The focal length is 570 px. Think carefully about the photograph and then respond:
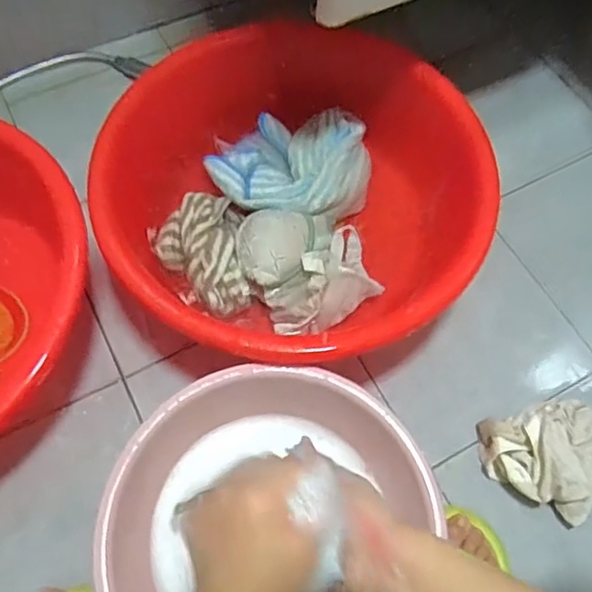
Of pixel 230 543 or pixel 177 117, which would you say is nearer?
pixel 230 543

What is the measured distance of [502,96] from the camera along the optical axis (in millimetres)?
1010

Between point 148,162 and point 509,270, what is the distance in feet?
1.806

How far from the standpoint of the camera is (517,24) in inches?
37.91

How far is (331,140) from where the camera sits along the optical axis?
84.4 centimetres

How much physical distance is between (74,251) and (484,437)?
0.564 meters

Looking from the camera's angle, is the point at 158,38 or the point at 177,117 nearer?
the point at 177,117

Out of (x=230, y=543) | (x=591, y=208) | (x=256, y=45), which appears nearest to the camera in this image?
(x=230, y=543)

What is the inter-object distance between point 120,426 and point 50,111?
0.573m

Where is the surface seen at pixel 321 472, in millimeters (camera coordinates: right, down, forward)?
(17, 116, 376)

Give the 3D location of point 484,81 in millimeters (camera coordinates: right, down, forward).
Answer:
(333, -380, 1008)

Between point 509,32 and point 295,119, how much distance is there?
0.401 meters

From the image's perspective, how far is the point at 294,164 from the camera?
2.724 ft

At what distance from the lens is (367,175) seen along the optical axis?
2.800ft

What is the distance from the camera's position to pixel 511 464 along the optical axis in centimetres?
71.1

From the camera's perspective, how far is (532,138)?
3.233 ft

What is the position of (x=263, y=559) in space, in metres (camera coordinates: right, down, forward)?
(-0.019, 0.157, 0.339)

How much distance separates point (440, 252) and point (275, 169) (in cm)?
27.1

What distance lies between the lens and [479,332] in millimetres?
826

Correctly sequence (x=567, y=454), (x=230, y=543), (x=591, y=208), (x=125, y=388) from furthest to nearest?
(x=591, y=208) > (x=125, y=388) > (x=567, y=454) > (x=230, y=543)

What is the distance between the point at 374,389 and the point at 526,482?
0.218 m

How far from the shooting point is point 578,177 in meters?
0.958

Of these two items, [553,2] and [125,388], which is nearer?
[125,388]
